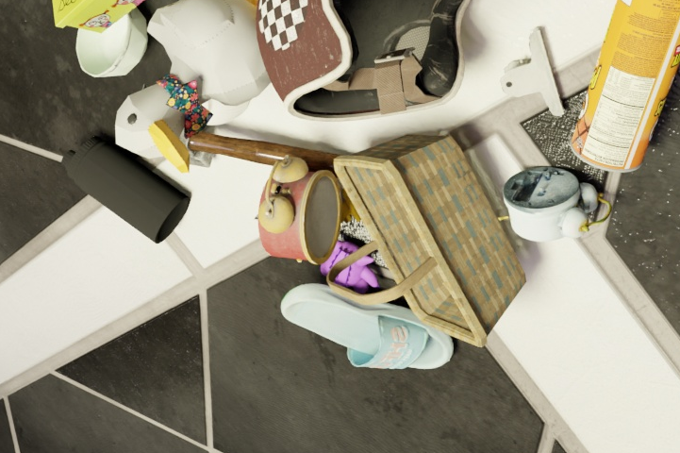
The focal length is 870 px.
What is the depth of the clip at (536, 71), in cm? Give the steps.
Edges: (534, 28), (558, 116)
True size parallel to the image plane ≈ 10.1 cm
Size in the image = √((558 − 534)² + (116 − 28)²) = 91 px
Distance from the camera = focal length × true size ÷ size in the image = 870 × 10.1 ÷ 91 = 96.6 cm
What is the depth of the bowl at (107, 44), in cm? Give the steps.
Edges: (75, 43), (148, 43)
True size parallel to the image plane ≈ 10.0 cm
Size in the image = 148 − 75 = 73 px
Distance from the camera = focal length × true size ÷ size in the image = 870 × 10.0 ÷ 73 = 119.2 cm
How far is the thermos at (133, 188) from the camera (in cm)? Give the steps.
Edges: (70, 150), (176, 226)
True size parallel to the image plane ≈ 20.2 cm
Size in the image = √((176 − 70)² + (226 − 150)²) = 130 px
Distance from the camera = focal length × true size ÷ size in the image = 870 × 20.2 ÷ 130 = 135.2 cm
